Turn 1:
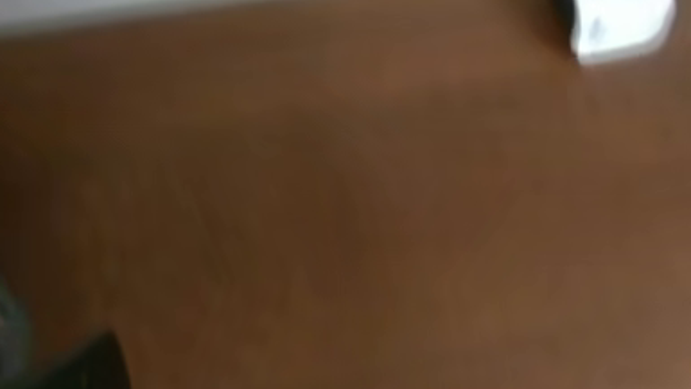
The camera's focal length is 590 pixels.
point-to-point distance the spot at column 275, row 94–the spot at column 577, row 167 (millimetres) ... 280
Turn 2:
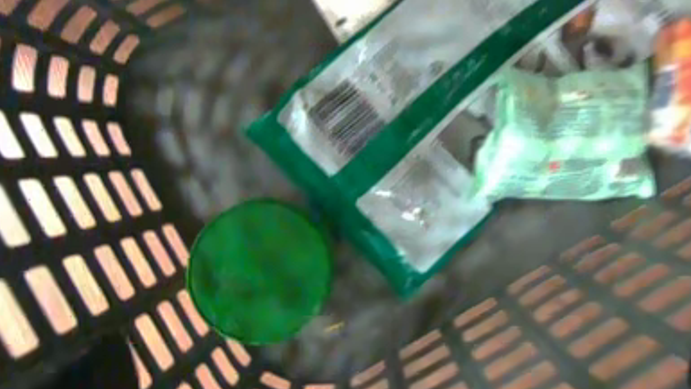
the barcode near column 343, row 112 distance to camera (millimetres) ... 332
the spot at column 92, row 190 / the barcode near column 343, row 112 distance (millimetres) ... 132
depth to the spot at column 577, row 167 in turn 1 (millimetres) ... 482
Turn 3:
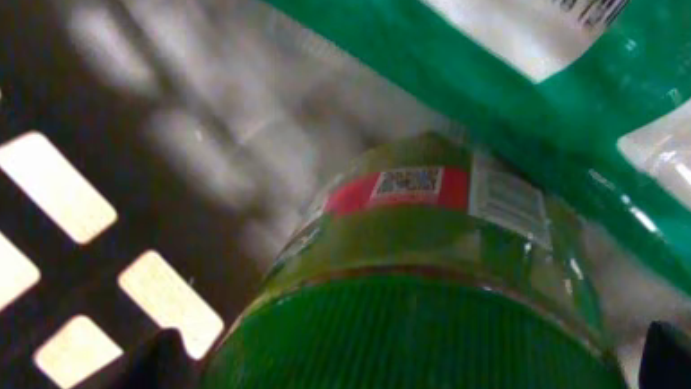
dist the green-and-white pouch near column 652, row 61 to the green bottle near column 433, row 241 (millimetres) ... 53
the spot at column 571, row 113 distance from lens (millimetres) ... 105
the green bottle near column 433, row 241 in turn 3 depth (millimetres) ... 85
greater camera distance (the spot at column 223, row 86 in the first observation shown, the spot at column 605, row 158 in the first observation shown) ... spot at column 223, row 86 in the first observation shown
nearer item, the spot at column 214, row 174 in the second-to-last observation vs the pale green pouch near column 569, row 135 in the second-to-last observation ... pale green pouch near column 569, row 135 in the second-to-last observation
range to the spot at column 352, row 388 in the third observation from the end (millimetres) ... 436
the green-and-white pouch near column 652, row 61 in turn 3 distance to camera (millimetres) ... 96
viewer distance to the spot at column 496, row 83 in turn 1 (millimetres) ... 525
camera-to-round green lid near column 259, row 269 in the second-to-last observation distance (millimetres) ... 279
